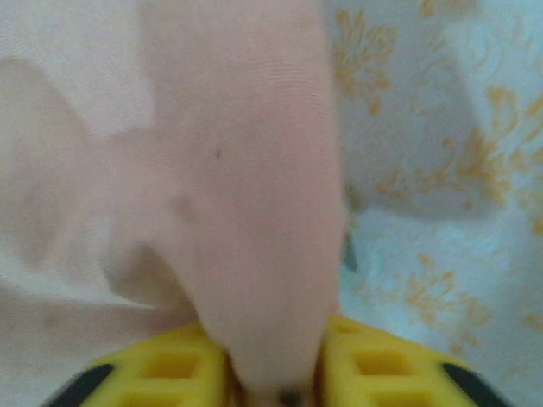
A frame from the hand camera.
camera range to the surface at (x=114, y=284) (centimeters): 10.0
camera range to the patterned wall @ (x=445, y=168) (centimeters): 14.9
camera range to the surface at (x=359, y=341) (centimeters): 7.2
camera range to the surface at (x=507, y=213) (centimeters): 13.1
